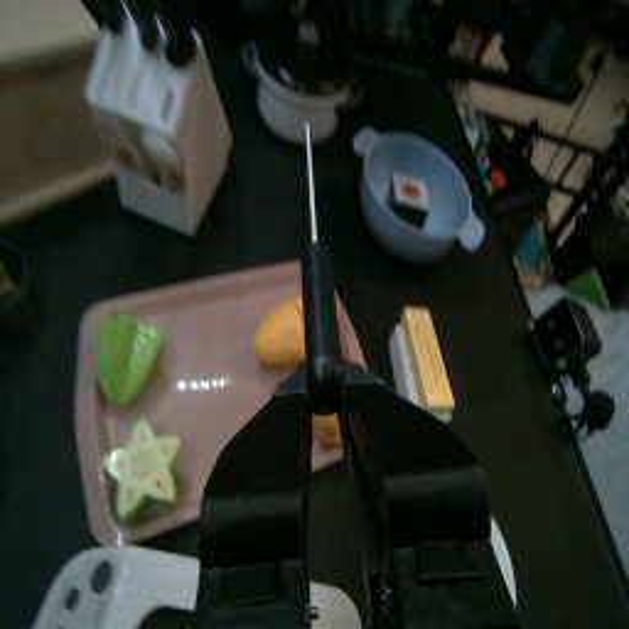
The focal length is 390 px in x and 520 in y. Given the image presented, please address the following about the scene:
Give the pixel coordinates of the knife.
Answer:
(310, 246)

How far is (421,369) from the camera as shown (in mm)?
321

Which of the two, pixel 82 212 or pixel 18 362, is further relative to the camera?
pixel 82 212

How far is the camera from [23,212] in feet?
1.12

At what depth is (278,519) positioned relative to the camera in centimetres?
7.0

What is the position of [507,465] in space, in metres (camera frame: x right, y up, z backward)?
(0.168, -0.097, -0.335)

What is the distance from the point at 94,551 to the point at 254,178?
30.8 cm

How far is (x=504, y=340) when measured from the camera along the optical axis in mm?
400

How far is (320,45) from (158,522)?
39.0 centimetres

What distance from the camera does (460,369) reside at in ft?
1.22

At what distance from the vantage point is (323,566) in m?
0.27

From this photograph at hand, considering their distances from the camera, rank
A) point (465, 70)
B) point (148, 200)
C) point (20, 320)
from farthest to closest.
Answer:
1. point (465, 70)
2. point (148, 200)
3. point (20, 320)

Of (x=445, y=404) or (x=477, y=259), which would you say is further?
(x=477, y=259)

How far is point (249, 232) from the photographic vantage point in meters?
0.39

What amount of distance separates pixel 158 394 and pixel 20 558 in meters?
0.11

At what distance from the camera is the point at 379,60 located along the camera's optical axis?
0.60 meters

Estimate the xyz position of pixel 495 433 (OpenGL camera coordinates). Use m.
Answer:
(0.163, -0.079, -0.347)

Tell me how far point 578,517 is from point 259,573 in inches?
14.33
